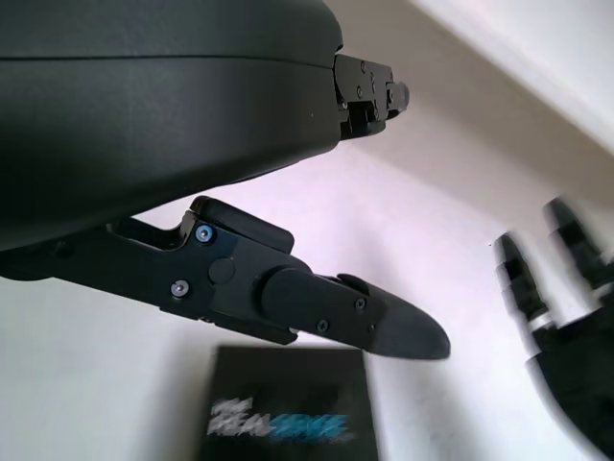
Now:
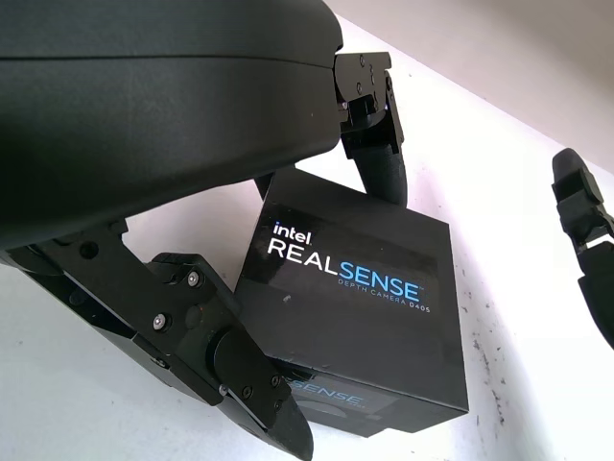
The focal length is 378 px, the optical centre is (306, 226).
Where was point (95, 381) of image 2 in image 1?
out of view
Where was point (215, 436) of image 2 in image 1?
out of view
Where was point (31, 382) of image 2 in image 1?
out of view
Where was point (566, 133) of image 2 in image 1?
[493, 194]
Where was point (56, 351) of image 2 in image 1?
out of view
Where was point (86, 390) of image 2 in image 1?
out of view
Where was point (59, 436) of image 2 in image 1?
out of view
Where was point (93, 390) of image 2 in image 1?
out of view
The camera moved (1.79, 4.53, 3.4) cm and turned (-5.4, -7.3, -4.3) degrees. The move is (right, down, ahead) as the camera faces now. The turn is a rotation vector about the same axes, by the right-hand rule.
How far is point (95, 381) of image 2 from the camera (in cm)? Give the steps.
In image 1: out of view, so can't triangulate
Depth ≈ 15.3 cm
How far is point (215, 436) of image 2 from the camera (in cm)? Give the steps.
In image 1: out of view, so can't triangulate
Depth ≈ 16.3 cm
